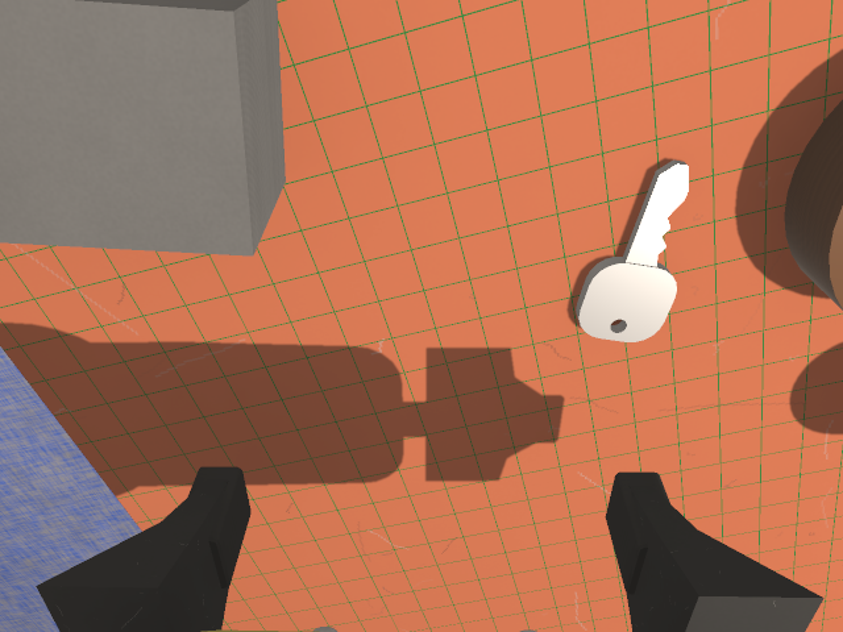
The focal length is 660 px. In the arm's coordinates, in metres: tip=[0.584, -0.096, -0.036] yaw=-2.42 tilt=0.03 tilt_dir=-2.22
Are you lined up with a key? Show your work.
Key: pixel (638, 271)
Spot straight below the gripper: (426, 421)
Offset right in the picture ≈ 0.049 m
Offset up in the picture ≈ 0.049 m
Picture right, in the arm's axes = (cos(yaw), sin(yaw)) = (cos(-2.42), sin(-2.42)) = (-0.751, -0.661)
Picture up, in the arm's axes = (-sin(yaw), cos(yaw)) = (0.661, -0.751)
Move = offset right × picture right + offset up × picture up = 0.049 × (-0.751, -0.661) + 0.049 × (0.661, -0.751) = (-0.004, -0.069) m
Goal = tip + move = (0.584, -0.096) + (-0.004, -0.069) = (0.580, -0.165) m
Length of the move = √((-0.004)² + (-0.069)²) = 0.069 m
Lined up (within 0.02 m)? 0.069 ≥ 0.02, so no
